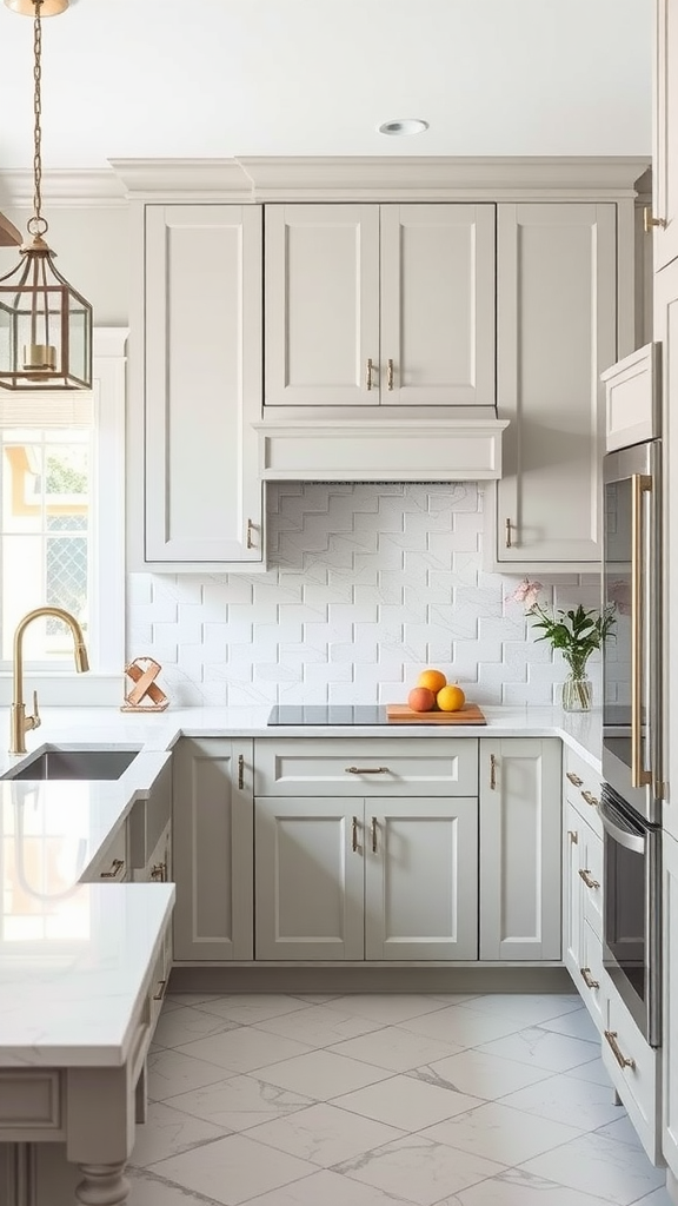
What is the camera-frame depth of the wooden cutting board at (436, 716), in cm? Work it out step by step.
Edge pixels: (386, 714), (484, 714)
Real size across the line of sight ~ 32.8 cm
Size in pixels = 484 - 386 = 98 px
Focal length ~ 1220 px
Depth = focal length * real size / size in pixels = 1220 * 32.8 / 98 = 408.3 cm
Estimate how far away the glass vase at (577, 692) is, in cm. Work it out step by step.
Edge pixels: (577, 677), (577, 713)
Real size across the line of sight ~ 12.4 cm
Size in pixels = 713 - 677 = 36 px
Depth = focal length * real size / size in pixels = 1220 * 12.4 / 36 = 420.2 cm
